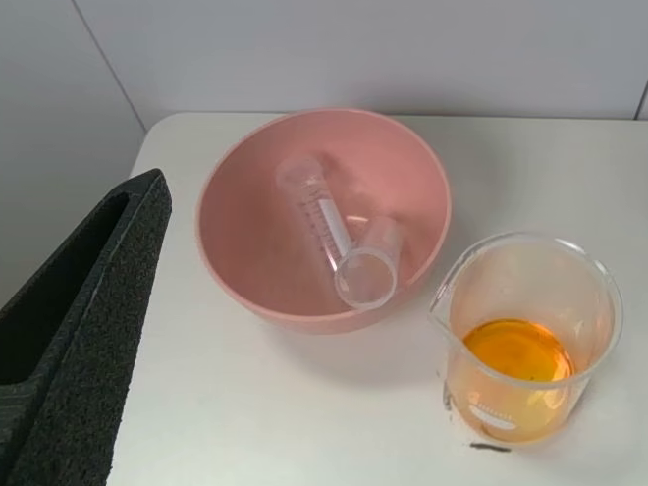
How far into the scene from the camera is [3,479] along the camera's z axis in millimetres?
69

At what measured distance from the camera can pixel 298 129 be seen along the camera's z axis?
0.415m

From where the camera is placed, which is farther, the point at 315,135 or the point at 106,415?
the point at 315,135

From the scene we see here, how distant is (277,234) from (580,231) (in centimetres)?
20.6

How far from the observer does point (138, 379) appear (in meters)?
0.418

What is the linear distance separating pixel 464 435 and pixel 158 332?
20.8 cm

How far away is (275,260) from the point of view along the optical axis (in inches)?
16.81

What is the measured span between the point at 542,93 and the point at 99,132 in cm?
36.9

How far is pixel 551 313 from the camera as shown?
36.4cm

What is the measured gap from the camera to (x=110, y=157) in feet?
1.921

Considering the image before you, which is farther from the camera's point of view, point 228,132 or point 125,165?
point 125,165

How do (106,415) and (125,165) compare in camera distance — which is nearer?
(106,415)

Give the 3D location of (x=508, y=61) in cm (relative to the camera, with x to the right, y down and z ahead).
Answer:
(13.1, -12.9, 43.5)

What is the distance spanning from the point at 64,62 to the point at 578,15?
1.229 ft

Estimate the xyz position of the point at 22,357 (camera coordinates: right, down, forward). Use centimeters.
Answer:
(-3.8, 1.4, 8.3)

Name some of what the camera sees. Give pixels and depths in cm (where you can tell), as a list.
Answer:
- beaker [528, 340]
- pink bowl [243, 252]: 41.0 cm

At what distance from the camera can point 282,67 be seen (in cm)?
47.1

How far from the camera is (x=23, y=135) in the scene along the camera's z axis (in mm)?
569
